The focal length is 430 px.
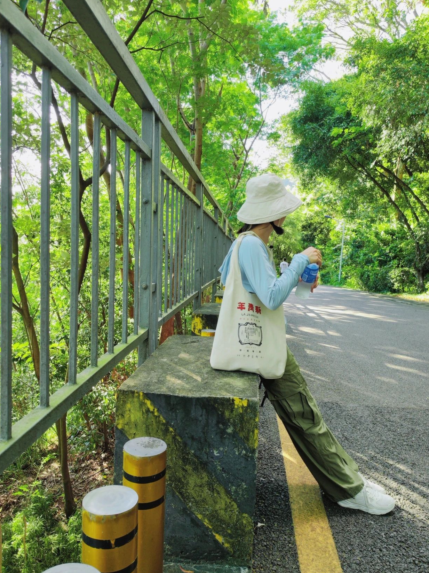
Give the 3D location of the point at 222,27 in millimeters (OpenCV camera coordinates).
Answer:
(90, -3036, 5031)

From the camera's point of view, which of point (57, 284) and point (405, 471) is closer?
point (405, 471)

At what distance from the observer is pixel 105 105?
1610mm

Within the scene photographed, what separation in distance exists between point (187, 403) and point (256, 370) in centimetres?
53

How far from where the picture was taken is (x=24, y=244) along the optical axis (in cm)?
361

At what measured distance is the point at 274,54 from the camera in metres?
10.7

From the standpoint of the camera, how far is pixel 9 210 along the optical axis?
100 cm

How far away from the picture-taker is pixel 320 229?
164ft

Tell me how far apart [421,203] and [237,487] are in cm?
2050

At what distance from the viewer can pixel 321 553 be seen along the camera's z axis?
6.84ft

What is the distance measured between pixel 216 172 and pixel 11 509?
1141cm

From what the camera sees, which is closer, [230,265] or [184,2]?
[230,265]

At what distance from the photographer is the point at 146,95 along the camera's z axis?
2.12 meters

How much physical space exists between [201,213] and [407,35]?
1342 cm

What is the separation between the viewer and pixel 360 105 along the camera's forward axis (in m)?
16.5

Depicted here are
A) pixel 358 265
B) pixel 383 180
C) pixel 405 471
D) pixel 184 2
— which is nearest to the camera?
pixel 405 471

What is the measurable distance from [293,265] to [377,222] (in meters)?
26.9

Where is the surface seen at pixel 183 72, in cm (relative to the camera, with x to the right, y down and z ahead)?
(-54, -379, 760)

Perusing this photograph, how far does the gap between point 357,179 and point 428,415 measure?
20.5 metres

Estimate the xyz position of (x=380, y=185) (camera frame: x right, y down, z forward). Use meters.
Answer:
(8.57, -5.23, 22.15)

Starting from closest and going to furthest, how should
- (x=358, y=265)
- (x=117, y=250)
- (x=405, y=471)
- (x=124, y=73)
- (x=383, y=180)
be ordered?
1. (x=124, y=73)
2. (x=405, y=471)
3. (x=117, y=250)
4. (x=383, y=180)
5. (x=358, y=265)

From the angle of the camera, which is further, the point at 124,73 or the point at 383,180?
the point at 383,180

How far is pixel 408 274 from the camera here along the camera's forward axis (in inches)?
902
